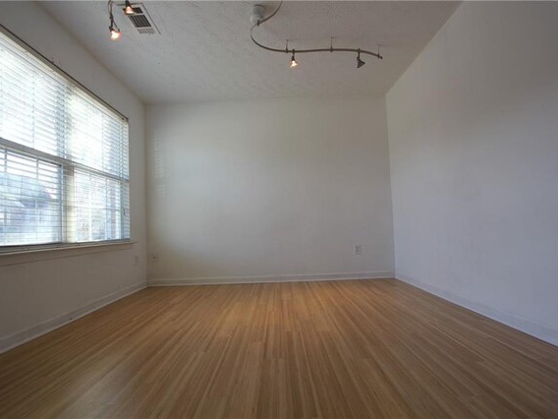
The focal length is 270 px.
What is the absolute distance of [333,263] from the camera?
4.09 meters

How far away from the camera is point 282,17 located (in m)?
2.49

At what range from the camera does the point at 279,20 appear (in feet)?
8.28

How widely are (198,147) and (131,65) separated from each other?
4.37 ft

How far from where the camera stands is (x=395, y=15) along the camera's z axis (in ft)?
8.34

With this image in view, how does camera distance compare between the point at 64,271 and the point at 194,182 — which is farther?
the point at 194,182

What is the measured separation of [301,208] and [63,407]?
3.32 meters

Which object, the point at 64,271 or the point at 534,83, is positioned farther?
the point at 64,271

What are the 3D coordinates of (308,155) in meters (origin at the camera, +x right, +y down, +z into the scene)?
(0.46, -0.83, 4.18)

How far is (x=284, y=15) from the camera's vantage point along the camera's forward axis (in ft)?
8.10

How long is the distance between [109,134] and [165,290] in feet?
7.08

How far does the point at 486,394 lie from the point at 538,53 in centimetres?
217

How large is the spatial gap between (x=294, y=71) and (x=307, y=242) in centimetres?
237

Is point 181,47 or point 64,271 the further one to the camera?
point 181,47

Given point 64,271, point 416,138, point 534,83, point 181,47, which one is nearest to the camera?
point 534,83

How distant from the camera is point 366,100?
13.9ft

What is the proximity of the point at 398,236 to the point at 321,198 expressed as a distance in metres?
1.25

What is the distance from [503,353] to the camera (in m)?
1.71

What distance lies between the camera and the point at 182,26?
2.55 meters

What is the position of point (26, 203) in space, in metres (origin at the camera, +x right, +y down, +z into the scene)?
(-1.99, -0.05, 2.06)

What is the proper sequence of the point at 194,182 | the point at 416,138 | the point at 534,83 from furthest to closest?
the point at 194,182 > the point at 416,138 > the point at 534,83

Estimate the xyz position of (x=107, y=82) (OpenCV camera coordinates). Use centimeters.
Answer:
(-209, -155, 321)

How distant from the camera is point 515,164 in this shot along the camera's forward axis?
6.77ft
